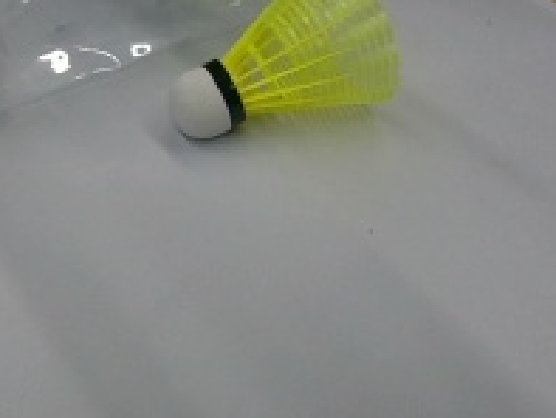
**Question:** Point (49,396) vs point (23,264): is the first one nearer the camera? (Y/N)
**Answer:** Y.

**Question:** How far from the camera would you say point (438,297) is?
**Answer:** 200 mm.

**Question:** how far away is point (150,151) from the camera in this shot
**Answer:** 229 mm.

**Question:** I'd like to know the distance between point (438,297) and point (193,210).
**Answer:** 86 mm.

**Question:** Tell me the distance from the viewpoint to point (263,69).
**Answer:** 222 mm.

